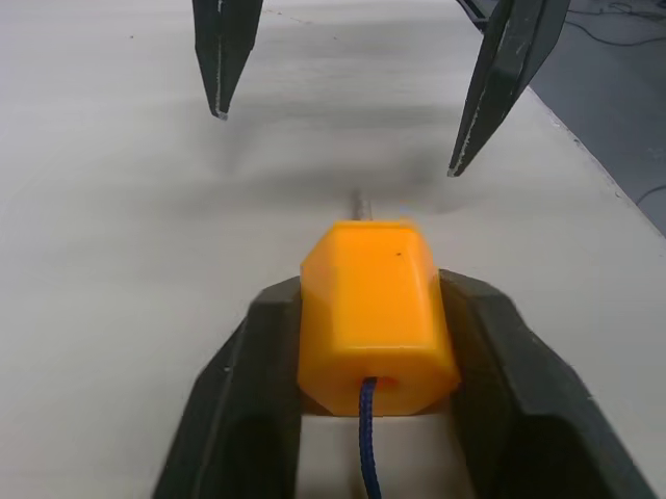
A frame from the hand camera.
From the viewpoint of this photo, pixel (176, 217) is 0.128 meters away.
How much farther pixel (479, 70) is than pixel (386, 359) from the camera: 0.038 meters.
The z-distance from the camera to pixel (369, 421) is 0.074 meters.
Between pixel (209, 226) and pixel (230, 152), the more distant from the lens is pixel (230, 152).
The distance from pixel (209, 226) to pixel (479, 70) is 0.088 meters.
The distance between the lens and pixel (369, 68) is 0.200 meters.
